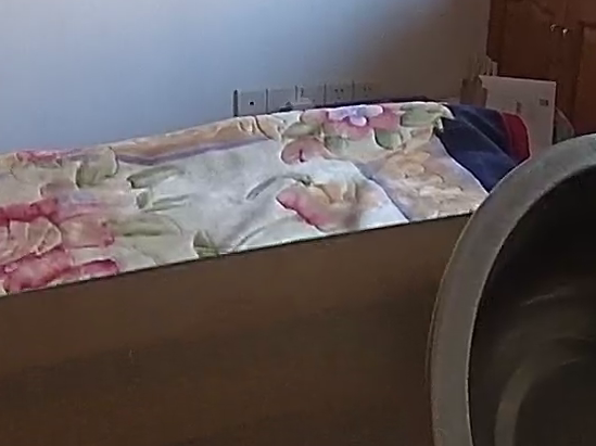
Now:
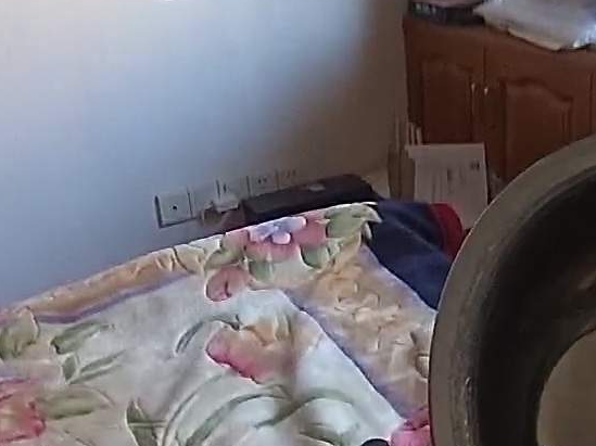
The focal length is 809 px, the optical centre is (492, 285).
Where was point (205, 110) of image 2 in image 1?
[295, 15]
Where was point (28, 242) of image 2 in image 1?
[106, 114]
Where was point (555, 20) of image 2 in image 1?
out of view
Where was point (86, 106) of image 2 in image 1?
out of view
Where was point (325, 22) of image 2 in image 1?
out of view
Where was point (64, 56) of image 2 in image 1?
out of view
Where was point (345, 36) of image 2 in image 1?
out of view
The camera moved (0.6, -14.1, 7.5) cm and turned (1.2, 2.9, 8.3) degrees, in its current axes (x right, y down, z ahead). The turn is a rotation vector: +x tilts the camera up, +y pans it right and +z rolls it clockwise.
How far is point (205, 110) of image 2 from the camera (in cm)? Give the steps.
In image 1: (295, 15)
Lens distortion: too large to triangulate
Depth by eye ≈ 192.0 cm
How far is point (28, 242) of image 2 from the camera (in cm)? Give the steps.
In image 1: (106, 114)
Lens distortion: too large to triangulate
Depth by eye ≈ 175.7 cm
